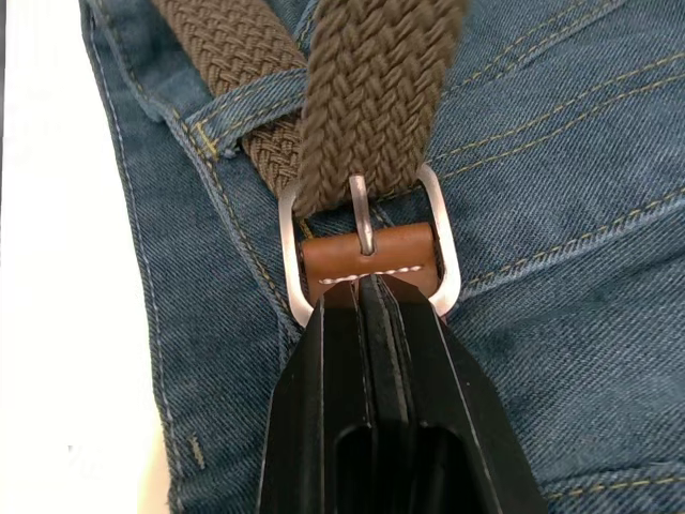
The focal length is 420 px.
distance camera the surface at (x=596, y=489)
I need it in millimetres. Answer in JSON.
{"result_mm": 76}
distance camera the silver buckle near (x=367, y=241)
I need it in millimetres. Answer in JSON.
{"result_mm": 96}
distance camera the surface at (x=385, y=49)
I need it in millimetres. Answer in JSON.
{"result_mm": 81}
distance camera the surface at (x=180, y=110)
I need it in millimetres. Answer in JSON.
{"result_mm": 125}
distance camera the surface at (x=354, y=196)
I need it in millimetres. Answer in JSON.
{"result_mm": 97}
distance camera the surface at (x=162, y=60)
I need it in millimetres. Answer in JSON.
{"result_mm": 141}
